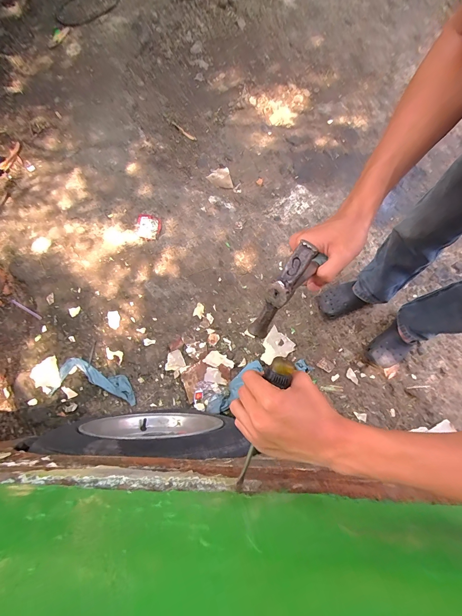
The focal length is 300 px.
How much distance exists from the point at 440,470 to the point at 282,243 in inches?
36.64

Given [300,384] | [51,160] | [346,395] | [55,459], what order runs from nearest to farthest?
[300,384]
[55,459]
[346,395]
[51,160]

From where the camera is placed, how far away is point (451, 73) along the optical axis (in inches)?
12.47

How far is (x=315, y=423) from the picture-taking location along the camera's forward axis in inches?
11.62

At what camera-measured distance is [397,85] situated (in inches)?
48.64

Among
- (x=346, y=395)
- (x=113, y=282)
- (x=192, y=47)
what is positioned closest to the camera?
(x=346, y=395)

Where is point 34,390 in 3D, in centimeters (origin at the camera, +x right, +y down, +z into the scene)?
(-66.9, 28.1, 100.5)

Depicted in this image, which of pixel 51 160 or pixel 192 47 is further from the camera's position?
pixel 192 47

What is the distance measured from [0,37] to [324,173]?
1.584 m

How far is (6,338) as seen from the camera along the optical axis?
1.087 m

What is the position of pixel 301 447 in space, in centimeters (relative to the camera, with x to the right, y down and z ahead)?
(7.1, 14.1, 29.8)

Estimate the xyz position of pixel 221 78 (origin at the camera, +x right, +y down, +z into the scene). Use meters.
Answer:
(-0.041, -1.014, 1.305)

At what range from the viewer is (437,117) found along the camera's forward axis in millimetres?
330

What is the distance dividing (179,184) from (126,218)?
9.98 inches

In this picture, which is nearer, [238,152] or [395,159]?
[395,159]

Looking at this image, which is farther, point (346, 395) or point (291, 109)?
point (291, 109)

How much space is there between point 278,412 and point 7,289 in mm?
1229

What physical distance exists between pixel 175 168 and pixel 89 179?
35.0 cm

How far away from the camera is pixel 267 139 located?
1229 mm

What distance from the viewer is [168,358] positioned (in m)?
1.026

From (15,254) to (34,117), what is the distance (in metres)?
0.631

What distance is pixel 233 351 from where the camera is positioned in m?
1.036

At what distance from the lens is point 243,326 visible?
1.049m
